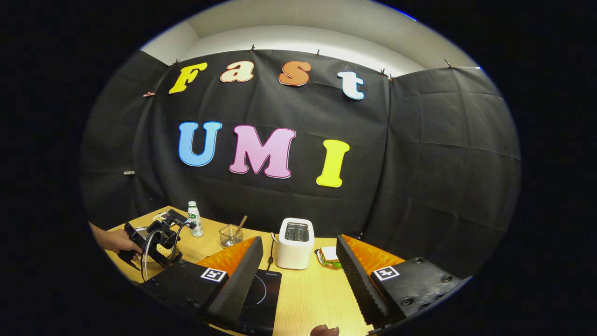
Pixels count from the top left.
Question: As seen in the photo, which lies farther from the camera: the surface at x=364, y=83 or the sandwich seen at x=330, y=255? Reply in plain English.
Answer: Ranking the surface at x=364, y=83 and the sandwich seen at x=330, y=255 by depth, the farther comes out as the surface at x=364, y=83.

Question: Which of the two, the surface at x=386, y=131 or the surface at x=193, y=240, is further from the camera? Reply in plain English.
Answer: Of the surface at x=386, y=131 and the surface at x=193, y=240, the more remote from the camera is the surface at x=386, y=131.

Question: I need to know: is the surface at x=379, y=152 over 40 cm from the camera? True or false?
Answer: true

